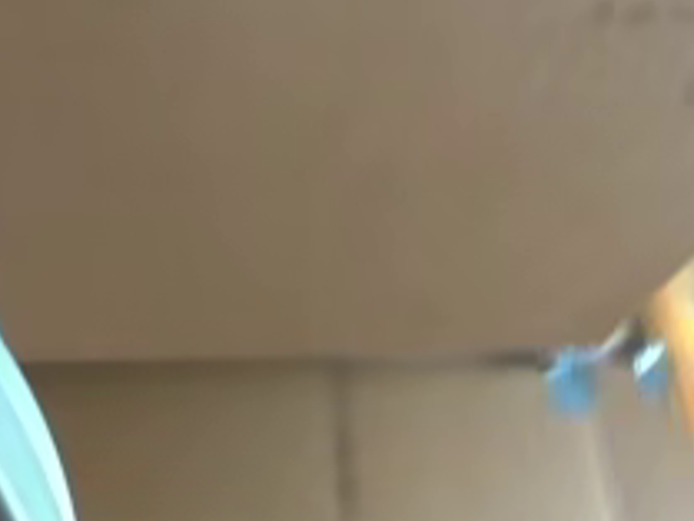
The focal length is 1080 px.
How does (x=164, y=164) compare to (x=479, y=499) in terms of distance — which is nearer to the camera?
(x=164, y=164)

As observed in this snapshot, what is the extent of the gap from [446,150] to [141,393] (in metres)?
0.540

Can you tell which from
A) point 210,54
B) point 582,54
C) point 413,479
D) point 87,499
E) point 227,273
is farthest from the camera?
point 413,479

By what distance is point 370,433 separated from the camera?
131.4 centimetres

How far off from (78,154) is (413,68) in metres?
0.260

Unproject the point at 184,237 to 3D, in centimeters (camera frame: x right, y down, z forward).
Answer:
(-14.8, -2.1, 97.2)

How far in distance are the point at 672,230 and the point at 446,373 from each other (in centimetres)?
38.1

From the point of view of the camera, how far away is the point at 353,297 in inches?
44.32

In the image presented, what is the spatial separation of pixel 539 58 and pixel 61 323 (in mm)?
549

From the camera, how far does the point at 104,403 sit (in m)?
1.248

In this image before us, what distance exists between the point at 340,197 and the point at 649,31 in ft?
0.888

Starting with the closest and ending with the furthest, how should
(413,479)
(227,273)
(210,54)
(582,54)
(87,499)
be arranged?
(210,54) < (582,54) < (227,273) < (87,499) < (413,479)

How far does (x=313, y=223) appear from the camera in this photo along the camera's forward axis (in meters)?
0.980

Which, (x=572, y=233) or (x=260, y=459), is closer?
(x=572, y=233)

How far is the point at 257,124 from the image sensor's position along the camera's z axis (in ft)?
2.726

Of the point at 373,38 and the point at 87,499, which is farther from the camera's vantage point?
the point at 87,499

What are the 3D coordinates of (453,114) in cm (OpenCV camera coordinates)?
(7.5, -11.0, 86.2)

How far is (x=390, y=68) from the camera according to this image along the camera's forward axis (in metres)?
0.798

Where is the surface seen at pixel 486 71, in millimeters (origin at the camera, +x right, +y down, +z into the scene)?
(94, -135, 816)

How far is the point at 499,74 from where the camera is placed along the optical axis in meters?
0.822

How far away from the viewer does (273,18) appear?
0.729 meters

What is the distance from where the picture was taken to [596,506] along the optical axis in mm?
1346

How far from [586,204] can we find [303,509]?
18.94 inches
